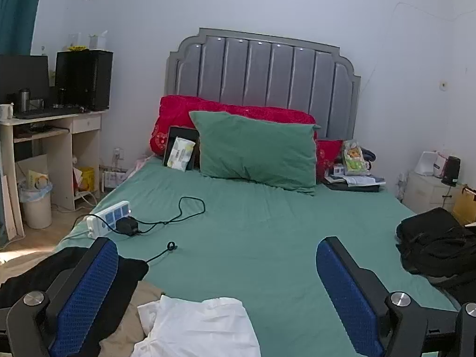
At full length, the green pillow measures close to 620 mm.
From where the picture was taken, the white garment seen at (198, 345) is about 420 mm away.
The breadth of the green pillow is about 314 mm.
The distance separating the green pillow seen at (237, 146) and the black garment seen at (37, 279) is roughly 1174 mm.
